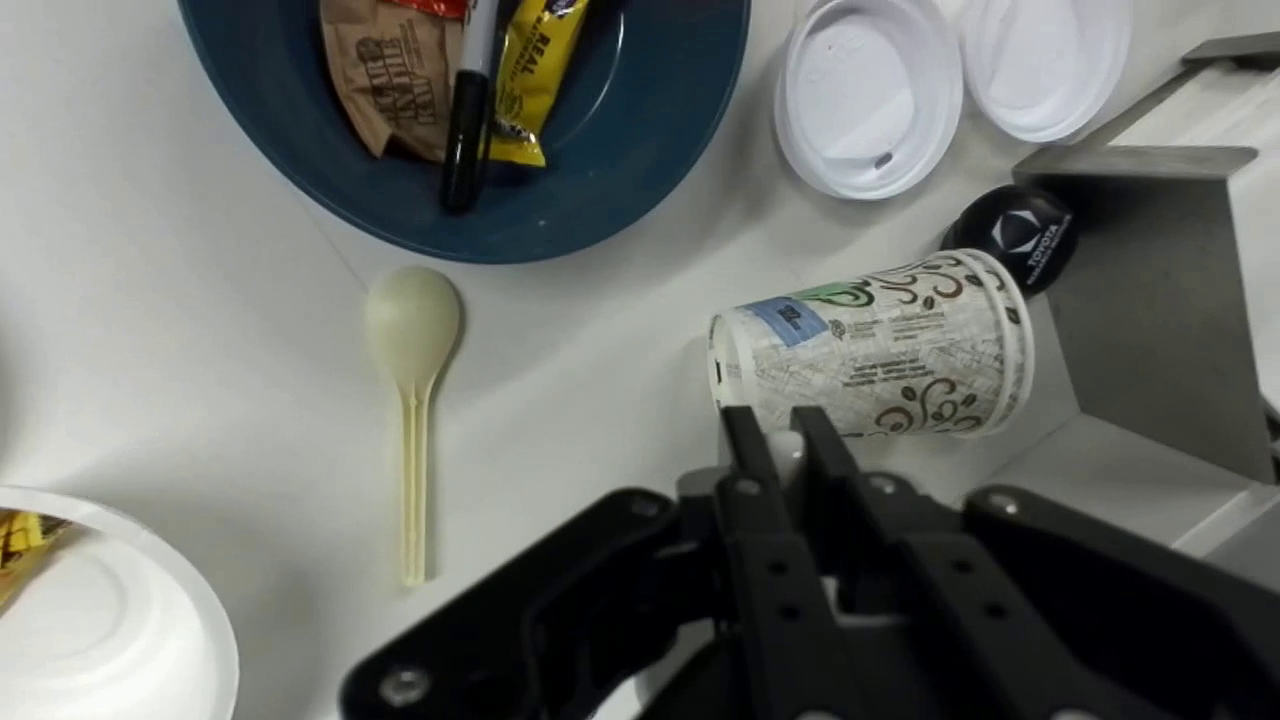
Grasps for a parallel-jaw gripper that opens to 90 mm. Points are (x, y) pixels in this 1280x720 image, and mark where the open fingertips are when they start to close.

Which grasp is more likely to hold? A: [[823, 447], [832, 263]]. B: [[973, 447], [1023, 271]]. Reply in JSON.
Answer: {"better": "A", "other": "slips"}

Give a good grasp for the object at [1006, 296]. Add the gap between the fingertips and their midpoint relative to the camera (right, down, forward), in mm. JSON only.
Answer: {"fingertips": [[854, 445], [858, 261]], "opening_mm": 88, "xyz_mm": [96, -3, 332]}

